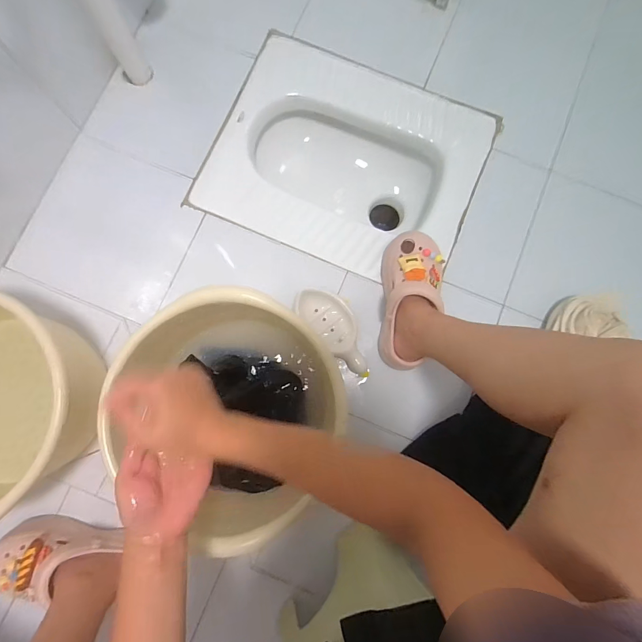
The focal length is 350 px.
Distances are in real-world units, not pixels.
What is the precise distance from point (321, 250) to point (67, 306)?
48.3 cm

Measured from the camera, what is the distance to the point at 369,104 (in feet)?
2.502

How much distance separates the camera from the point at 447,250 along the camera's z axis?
2.285 ft

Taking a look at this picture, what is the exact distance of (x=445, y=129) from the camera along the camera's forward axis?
72.7 centimetres

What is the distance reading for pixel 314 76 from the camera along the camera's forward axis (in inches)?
29.65

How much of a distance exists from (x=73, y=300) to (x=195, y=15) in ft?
2.193

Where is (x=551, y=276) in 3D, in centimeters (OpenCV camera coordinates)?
(74.0, -14.2, 113.8)

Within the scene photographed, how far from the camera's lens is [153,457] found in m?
0.353

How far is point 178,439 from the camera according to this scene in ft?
1.064

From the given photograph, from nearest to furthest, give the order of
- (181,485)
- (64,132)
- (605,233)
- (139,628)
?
(139,628) → (181,485) → (64,132) → (605,233)

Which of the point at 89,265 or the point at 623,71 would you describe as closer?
the point at 89,265

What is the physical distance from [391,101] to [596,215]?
2.664 ft

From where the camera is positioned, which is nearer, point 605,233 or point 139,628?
point 139,628

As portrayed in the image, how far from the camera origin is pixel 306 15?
78.0 centimetres

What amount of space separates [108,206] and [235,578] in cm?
70.7

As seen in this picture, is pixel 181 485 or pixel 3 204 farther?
pixel 3 204

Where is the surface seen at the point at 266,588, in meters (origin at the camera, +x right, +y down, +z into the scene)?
(-0.095, 0.466, 0.616)

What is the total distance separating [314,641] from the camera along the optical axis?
1.463 feet

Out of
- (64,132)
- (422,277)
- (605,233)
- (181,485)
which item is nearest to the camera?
(181,485)

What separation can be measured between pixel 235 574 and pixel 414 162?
2.903 feet

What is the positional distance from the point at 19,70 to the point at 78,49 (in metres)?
0.114

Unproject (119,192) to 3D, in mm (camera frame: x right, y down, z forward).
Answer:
(-379, -241, 665)

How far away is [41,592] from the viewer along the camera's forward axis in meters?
0.504
